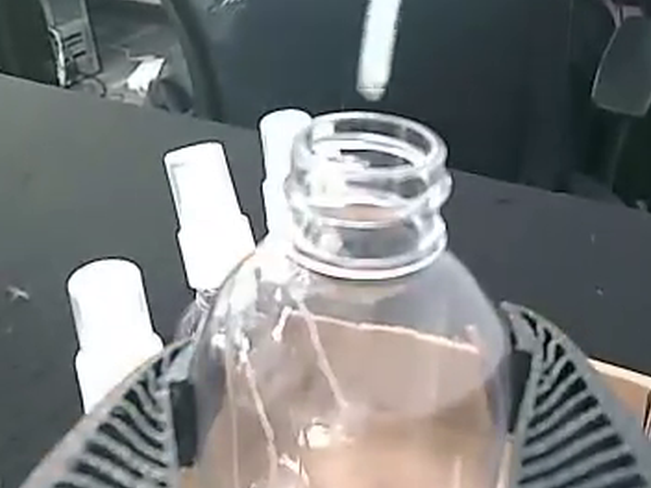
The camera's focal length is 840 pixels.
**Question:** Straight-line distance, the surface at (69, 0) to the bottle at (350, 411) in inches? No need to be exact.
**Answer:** 91

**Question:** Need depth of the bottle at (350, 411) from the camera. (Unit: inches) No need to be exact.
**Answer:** 4

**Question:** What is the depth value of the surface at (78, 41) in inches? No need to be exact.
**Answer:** 90

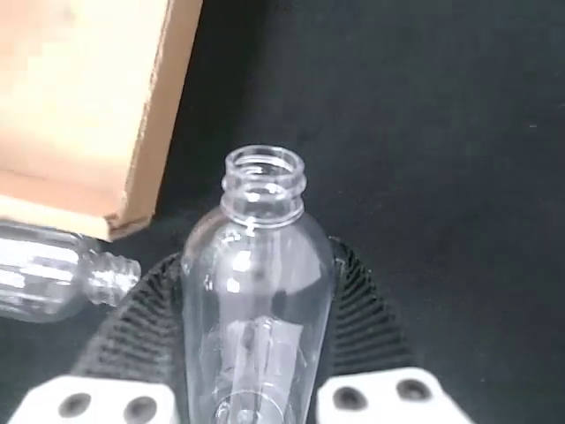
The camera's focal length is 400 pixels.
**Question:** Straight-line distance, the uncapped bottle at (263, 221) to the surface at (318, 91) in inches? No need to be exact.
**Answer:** 4

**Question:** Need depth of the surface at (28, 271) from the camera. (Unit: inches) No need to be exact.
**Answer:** 6

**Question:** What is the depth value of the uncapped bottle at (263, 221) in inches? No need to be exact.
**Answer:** 4

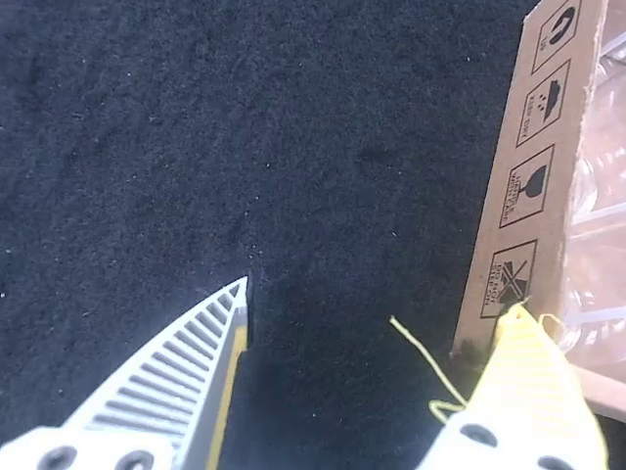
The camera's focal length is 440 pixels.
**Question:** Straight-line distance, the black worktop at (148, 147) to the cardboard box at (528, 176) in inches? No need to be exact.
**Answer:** 5

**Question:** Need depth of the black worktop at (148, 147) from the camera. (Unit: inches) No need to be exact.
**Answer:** 6

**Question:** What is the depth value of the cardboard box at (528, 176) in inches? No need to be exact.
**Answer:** 6

